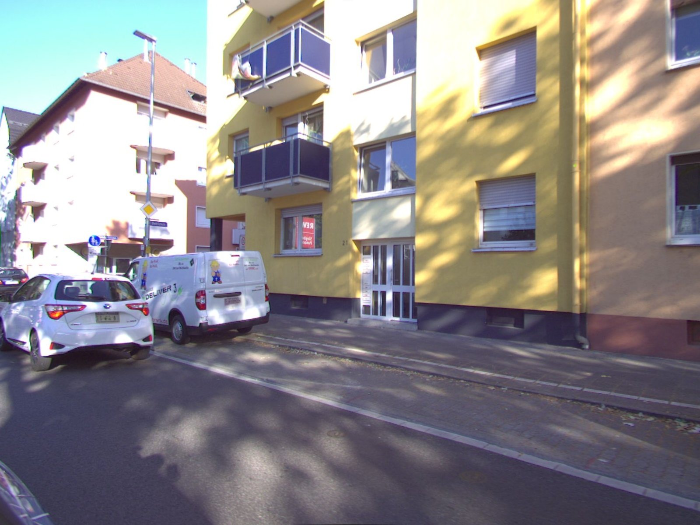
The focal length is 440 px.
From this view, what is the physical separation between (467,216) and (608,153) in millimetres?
2777

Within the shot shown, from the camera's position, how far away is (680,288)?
694 centimetres

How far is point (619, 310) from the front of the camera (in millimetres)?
7474

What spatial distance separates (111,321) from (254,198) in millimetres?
8393

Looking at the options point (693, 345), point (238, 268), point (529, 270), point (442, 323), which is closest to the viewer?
point (693, 345)

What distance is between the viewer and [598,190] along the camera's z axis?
7728 mm

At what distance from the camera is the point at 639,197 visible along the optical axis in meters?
7.32

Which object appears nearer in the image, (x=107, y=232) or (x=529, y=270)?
(x=529, y=270)

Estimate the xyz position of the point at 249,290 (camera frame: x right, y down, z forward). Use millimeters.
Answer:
(-2139, 584, 9278)

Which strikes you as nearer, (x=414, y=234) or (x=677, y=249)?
(x=677, y=249)

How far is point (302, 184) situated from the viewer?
1158 centimetres

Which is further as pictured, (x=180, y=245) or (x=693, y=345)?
(x=180, y=245)

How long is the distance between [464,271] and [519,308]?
4.31 feet

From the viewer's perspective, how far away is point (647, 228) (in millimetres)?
7240

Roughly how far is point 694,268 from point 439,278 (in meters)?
4.45

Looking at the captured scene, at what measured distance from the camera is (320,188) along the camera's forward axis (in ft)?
39.8

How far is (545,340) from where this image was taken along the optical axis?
8.26 meters

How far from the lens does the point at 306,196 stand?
12634mm

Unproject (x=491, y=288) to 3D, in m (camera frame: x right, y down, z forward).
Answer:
(2.89, 0.52, 8.89)

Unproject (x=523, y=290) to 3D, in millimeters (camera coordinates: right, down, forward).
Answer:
(3351, 533, 8444)

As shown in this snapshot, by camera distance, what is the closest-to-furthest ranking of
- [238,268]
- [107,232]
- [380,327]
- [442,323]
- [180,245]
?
[238,268] < [442,323] < [380,327] < [107,232] < [180,245]

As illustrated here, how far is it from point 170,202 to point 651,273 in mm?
27309

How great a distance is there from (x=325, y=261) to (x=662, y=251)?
25.0ft
